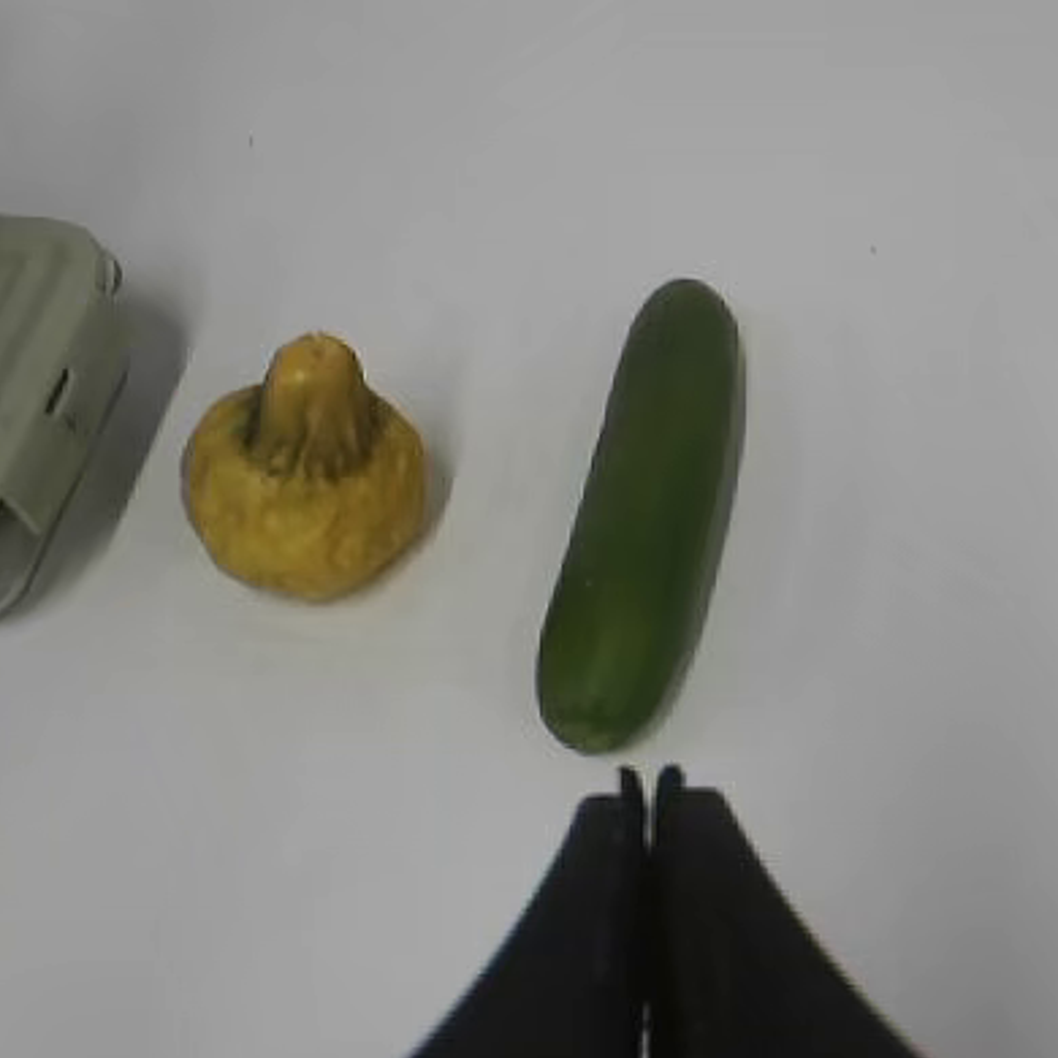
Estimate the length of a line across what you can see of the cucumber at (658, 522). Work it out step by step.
Physical size ≈ 4.4 cm
Edges: (582, 500), (720, 540)
Size in pixels = √((720 - 582)² + (540 - 500)²) = 144 px
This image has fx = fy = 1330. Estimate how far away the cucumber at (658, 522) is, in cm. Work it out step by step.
Distance = focal length · physical size / size in pixels = 1330 · 4.4 / 144 = 40.6 cm
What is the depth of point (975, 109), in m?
0.54
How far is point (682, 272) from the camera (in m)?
0.50
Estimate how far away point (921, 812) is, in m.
0.38
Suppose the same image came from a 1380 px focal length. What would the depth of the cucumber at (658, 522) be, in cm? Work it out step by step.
Distance = focal length · physical size / size in pixels = 1380 · 4.4 / 144 = 42.2 cm
